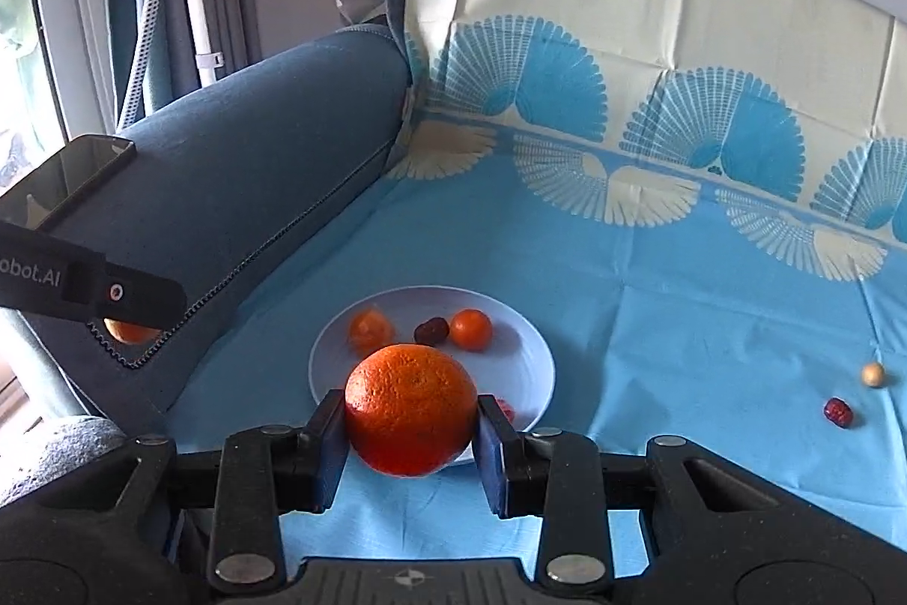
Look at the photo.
Question: Of the plate and the orange fruit @ 410,399, which has the smaller depth? Answer in JSON.
Answer: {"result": "orange fruit"}

Question: Quick check: the orange fruit @ 410,399 wider than 0.5 inches? Answer in JSON.
Answer: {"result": true}

Question: How far is it from the plate @ 514,369 over to the orange fruit @ 410,399? Answer in inches. Answer in JSON.
Answer: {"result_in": 13.8}

Question: Which is nearest the camera out of the dark red fruit @ 839,413 and the blue cloth @ 681,328? Answer in JSON.
Answer: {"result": "dark red fruit"}

